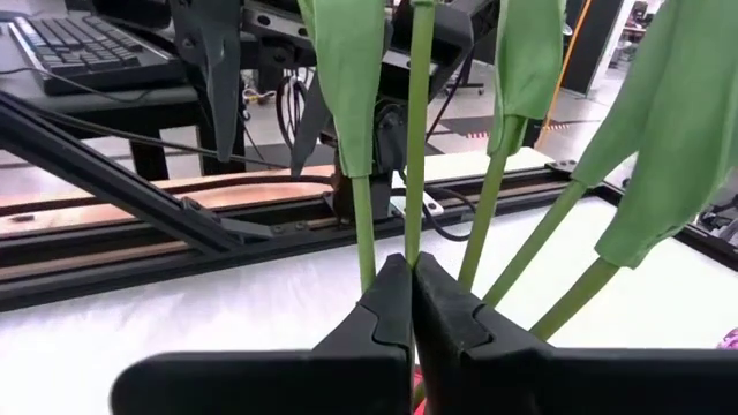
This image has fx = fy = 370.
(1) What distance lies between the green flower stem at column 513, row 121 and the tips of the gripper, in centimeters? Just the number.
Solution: 5.0
